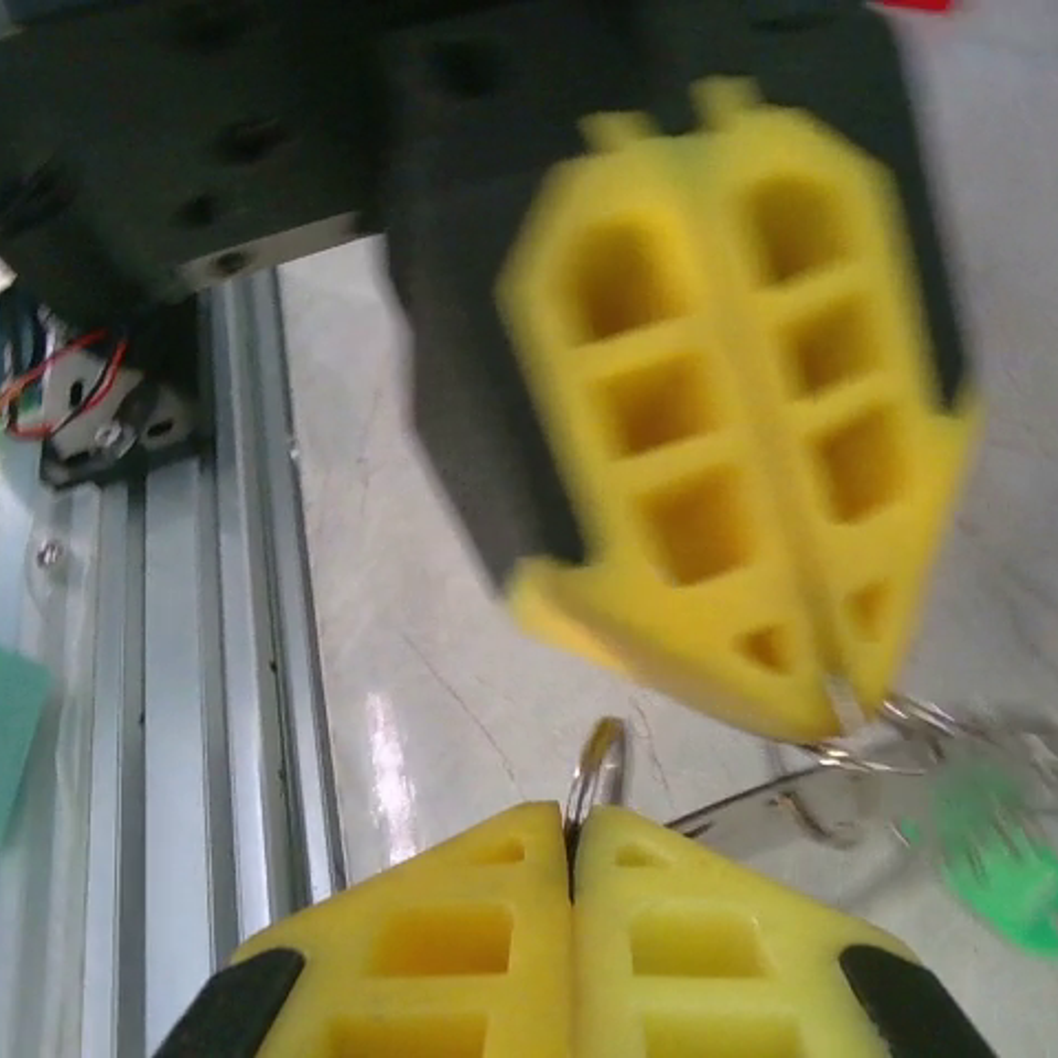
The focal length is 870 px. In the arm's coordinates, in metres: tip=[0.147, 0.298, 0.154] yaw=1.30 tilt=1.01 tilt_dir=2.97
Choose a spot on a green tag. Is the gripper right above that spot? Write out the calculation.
Green tag: pixel (1019, 889)
Going straight down, the gripper lands at: (667, 967)
Gap right in the image ≈ 0.085 m
Gap up in the image ≈ 0.014 m
Image right, in the arm's axes = (cos(yaw), sin(yaw)) = (cos(1.30), sin(1.30)) = (0.267, 0.964)
Image up, in the arm's axes = (-sin(yaw), cos(yaw)) = (-0.964, 0.267)
Move = gap right × image right + gap up × image up = 0.085 × (0.267, 0.964) + 0.014 × (-0.964, 0.267) = (0.009, 0.086) m
Goal = tip + move = (0.147, 0.298) + (0.009, 0.086) = (0.156, 0.384) m
Distance to move = √(0.009² + 0.086²) = 0.086 m
Lined up (within 0.02 m)? 0.086 ≥ 0.02, so no
